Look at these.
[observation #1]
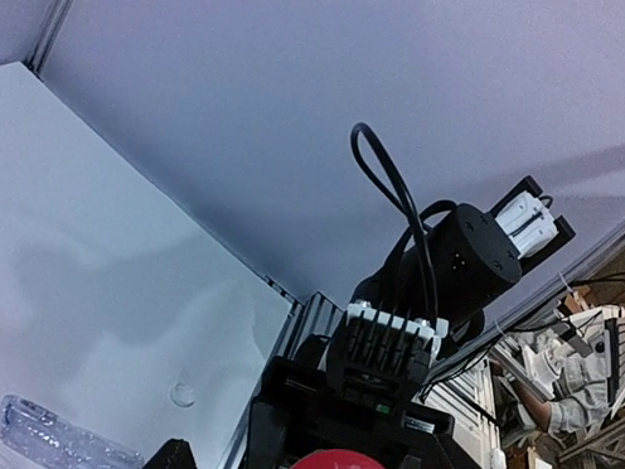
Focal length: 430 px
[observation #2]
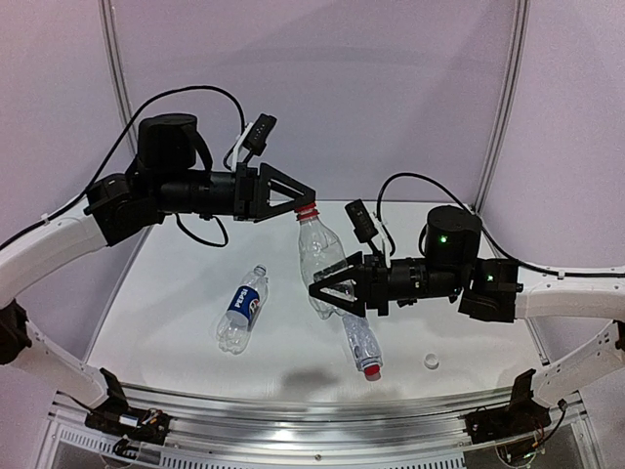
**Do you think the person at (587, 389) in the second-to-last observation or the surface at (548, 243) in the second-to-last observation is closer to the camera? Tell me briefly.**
The surface at (548, 243) in the second-to-last observation is in front.

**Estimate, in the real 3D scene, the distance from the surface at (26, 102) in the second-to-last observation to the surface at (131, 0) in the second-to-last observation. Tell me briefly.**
Close to 0.261 m.

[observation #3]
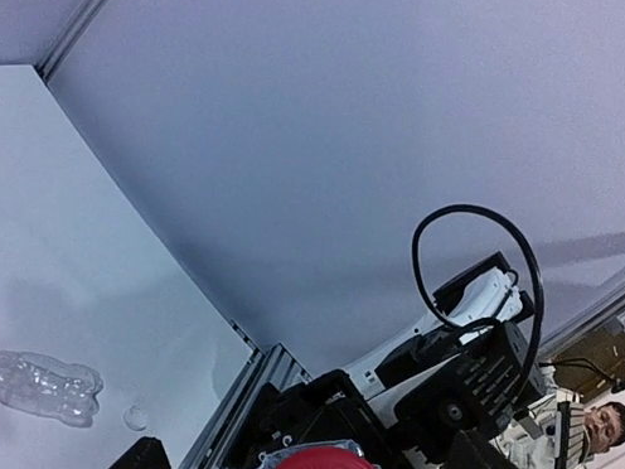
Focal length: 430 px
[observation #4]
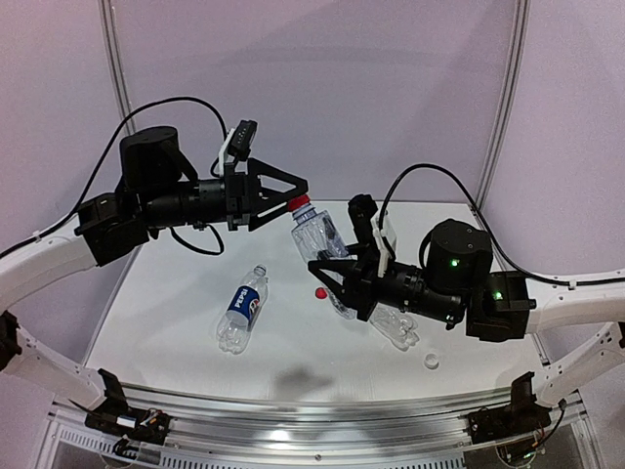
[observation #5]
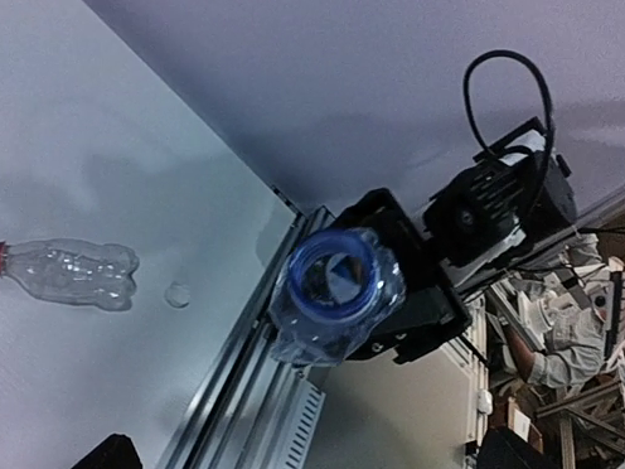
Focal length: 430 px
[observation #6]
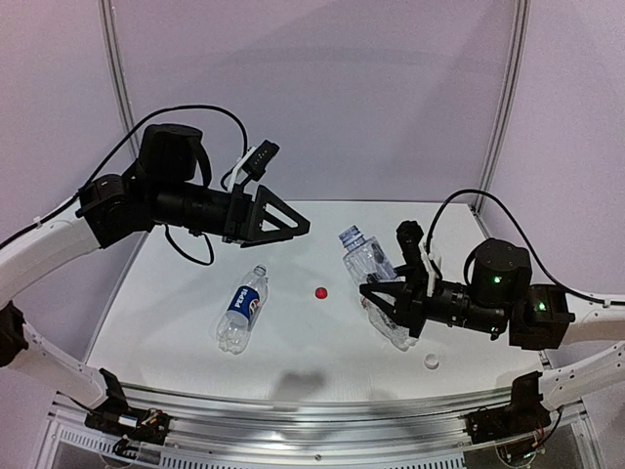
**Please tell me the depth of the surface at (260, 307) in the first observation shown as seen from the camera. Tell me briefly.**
Roughly 0.711 m.

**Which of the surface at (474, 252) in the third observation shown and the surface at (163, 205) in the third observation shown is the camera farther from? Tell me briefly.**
The surface at (163, 205) in the third observation shown is more distant.

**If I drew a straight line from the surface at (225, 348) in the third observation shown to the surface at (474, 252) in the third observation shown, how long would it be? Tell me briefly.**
They're about 0.452 m apart.

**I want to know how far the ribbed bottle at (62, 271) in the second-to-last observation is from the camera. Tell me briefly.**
About 0.386 m.

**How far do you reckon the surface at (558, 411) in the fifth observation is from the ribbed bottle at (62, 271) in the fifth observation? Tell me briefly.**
approx 3.669 m

